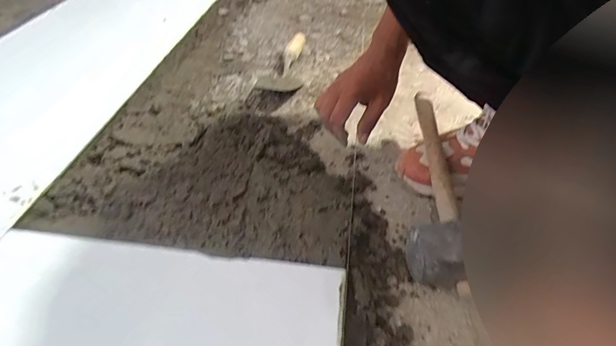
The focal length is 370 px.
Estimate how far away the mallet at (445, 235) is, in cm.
49.7
